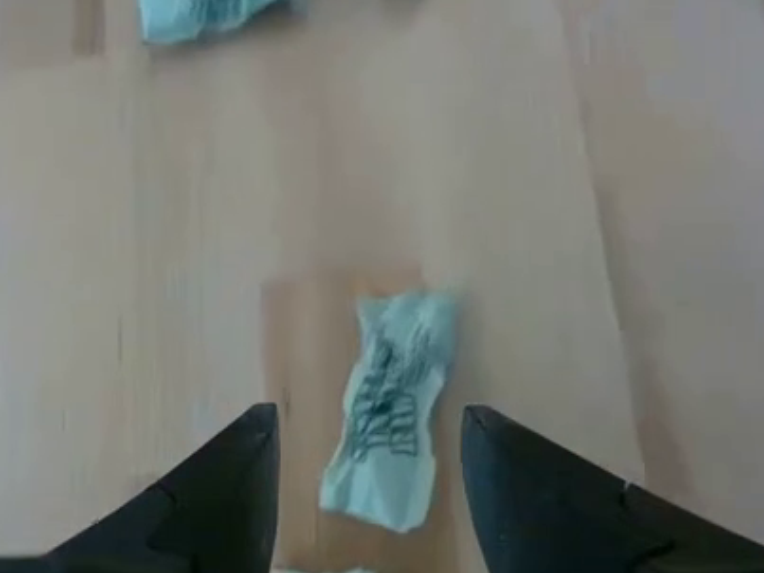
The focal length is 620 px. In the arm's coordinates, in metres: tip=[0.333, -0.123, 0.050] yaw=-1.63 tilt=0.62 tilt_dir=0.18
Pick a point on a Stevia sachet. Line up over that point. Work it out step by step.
Stevia sachet: pixel (387, 408)
Spot straight below the gripper: (384, 443)
Error right in the picture ≈ 0.001 m
Error up in the picture ≈ 0.007 m
Picture right, in the arm's axes = (cos(yaw), sin(yaw)) = (cos(-1.63), sin(-1.63)) = (-0.059, -0.998)
Picture up, in the arm's axes = (-sin(yaw), cos(yaw)) = (0.998, -0.059)
Move = error right * picture right + error up * picture up = 0.001 * (-0.059, -0.998) + 0.007 * (0.998, -0.059) = (0.007, -0.001) m
Goal = tip + move = (0.333, -0.123) + (0.007, -0.001) = (0.340, -0.124) m
Length of the move = sqrt(0.007^2 + (-0.001)^2) = 0.007 m
Lined up already (within 0.02 m)? 0.007 < 0.02, so yes
